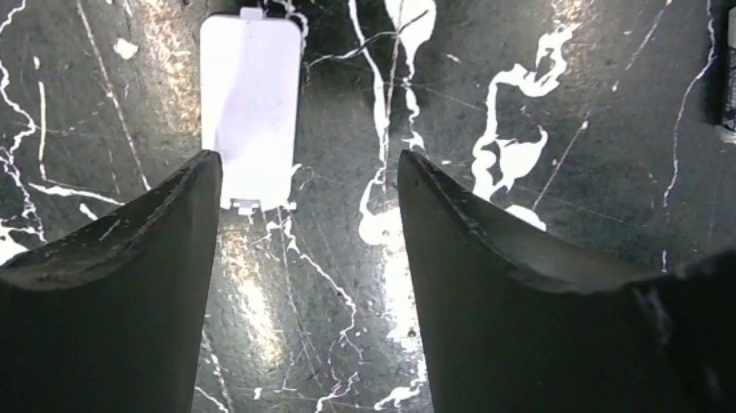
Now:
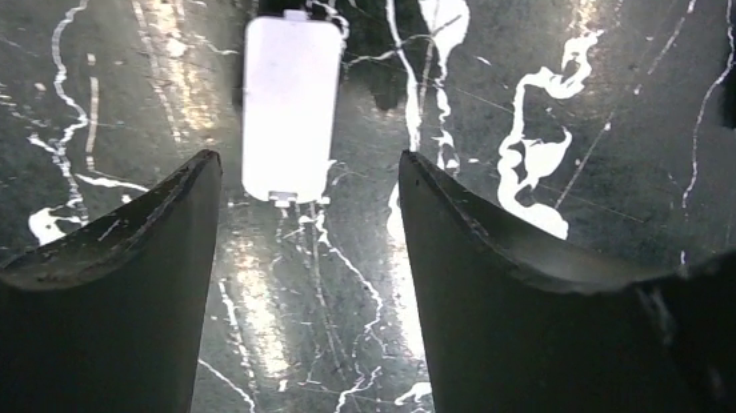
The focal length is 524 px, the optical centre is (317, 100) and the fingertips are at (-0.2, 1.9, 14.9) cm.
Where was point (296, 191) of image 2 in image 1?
[259, 198]
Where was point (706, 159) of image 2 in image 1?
[687, 156]
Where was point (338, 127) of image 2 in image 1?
[301, 130]
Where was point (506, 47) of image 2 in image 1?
[476, 43]
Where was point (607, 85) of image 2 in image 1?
[583, 82]
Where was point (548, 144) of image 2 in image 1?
[523, 144]
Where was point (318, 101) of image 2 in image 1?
[279, 104]
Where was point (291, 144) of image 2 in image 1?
[254, 149]
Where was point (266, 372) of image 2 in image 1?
[239, 380]
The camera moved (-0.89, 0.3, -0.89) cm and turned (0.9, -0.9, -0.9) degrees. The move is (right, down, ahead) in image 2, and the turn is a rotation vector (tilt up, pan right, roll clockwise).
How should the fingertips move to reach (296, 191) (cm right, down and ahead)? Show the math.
Match in image 1: (259, 198)
Lens distortion: small
Without the rotation = (259, 198) rotated by (-0.9, 0.9, 0.9) degrees = (266, 206)
Parallax in x = 266 - 296 = -30 px
Pixels from centre = 266 - 317 = -51 px
Depth = (focal length * move right - pixels from centre * move ahead) / parallax = (524 * (-0.89) - (-51) * (-0.89)) / (-30) = (-466.36 - 45.39) / (-30) = -511.75 / (-30) = 17.1 cm
Right of the camera = (x - centre x) * depth / focal length = (296 - 317) * 17.1 / 524 = -0.7 cm
Down from the camera = (y - centre y) * depth / focal length = (191 - 100) * 17.1 / 524 = 3.0 cm
Offset = (right, down, depth) - fingertips = (-0.7, 3.0, 17.1) - (-0.2, 1.9, 14.9) = (-0.5, 1.1, 2.2) cm
Would the fingertips close on that exact spot? no
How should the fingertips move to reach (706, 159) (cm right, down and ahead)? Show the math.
Match in image 1: (687, 156)
Lens distortion: small
Without the rotation = (687, 156) rotated by (-0.9, 0.9, 0.9) degrees = (699, 171)
Parallax in y = 171 - 159 = 12 px
Pixels from centre = 171 - 100 = 71 px
Depth = (focal length * move down - pixels from centre * move ahead) / parallax = (524 * 0.3 - 71 * (-0.89)) / 12 = (157.2 - (-63.19)) / 12 = 220.39 / 12 = 18.4 cm
Right of the camera: about 13.9 cm
Down from the camera: about 2.1 cm
Offset = (right, down, depth) - fingertips = (13.9, 2.1, 18.4) - (-0.2, 1.9, 14.9) = (14.1, 0.2, 3.5) cm
Would the fingertips close on that exact spot? no
